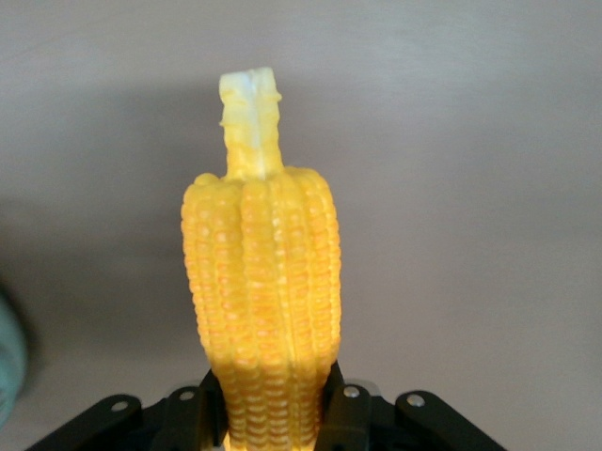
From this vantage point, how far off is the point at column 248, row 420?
Relative to the camera, the point at column 248, row 420 sits at a depth of 12.7 centimetres.
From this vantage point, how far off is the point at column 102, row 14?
Relative to the camera, the point at column 102, row 14 sits at a depth of 27.8 centimetres.
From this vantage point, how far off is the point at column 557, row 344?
Relative to the camera, the point at column 557, row 344 sits at a depth of 38.2 centimetres.
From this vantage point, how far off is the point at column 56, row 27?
Relative to the camera, the point at column 56, row 27 sits at a depth of 28.2 centimetres.
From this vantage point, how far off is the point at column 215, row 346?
Relative to the camera, the point at column 215, row 346 sits at a depth of 12.2 centimetres.
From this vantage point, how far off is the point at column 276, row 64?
Relative to the camera, the point at column 276, row 64 sits at a depth of 28.8 centimetres.
